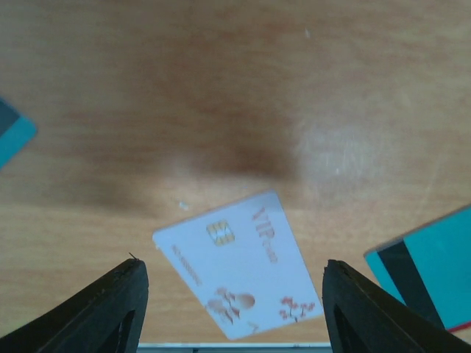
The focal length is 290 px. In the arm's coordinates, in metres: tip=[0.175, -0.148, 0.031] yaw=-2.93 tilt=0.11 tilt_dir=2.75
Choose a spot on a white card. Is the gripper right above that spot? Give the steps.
White card: pixel (236, 255)
Going straight down, the gripper lands at: (230, 226)
Error right in the picture ≈ 0.003 m
Error up in the picture ≈ -0.017 m
Picture right, in the arm's axes = (cos(yaw), sin(yaw)) = (cos(-2.93), sin(-2.93)) = (-0.978, -0.210)
Picture up, in the arm's axes = (-sin(yaw), cos(yaw)) = (0.210, -0.978)
Move = error right × picture right + error up × picture up = 0.003 × (-0.978, -0.210) + (-0.017) × (0.210, -0.978) = (-0.007, 0.016) m
Goal = tip + move = (0.175, -0.148) + (-0.007, 0.016) = (0.168, -0.132) m
Length of the move = √((-0.007)² + 0.016²) = 0.017 m
Lined up (within 0.02 m)? 0.017 < 0.02, so yes
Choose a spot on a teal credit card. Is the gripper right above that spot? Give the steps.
Teal credit card: pixel (18, 129)
Going straight down, the gripper lands at: (230, 226)
Error right in the picture ≈ -0.068 m
Error up in the picture ≈ 0.043 m
Picture right, in the arm's axes = (cos(yaw), sin(yaw)) = (cos(-2.93), sin(-2.93)) = (-0.978, -0.210)
Picture up, in the arm's axes = (-sin(yaw), cos(yaw)) = (0.210, -0.978)
Move = error right × picture right + error up × picture up = -0.068 × (-0.978, -0.210) + 0.043 × (0.210, -0.978) = (0.076, -0.028) m
Goal = tip + move = (0.175, -0.148) + (0.076, -0.028) = (0.251, -0.176) m
Length of the move = √(0.076² + (-0.028)²) = 0.081 m
Lined up (within 0.02 m)? 0.081 ≥ 0.02, so no
